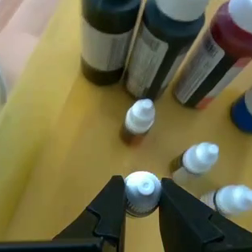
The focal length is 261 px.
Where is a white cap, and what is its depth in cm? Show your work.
Pixel: (143, 184)
Edges: (142, 171), (145, 216)
Size in pixels = sqrt((145 - 142)^2 + (216 - 171)^2) = 45 px
Physical size ≈ 1.7 cm
Distance from the camera = focal length * physical size / size in pixels = 261 * 1.7 / 45 = 9.9 cm
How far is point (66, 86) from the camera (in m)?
0.199
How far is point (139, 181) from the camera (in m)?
0.098
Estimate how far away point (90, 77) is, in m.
0.196
